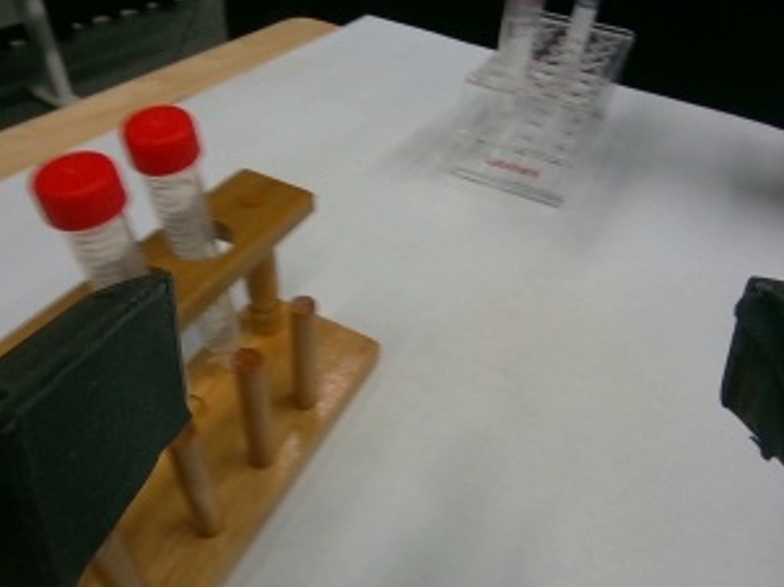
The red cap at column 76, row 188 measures 1.9 centimeters across.
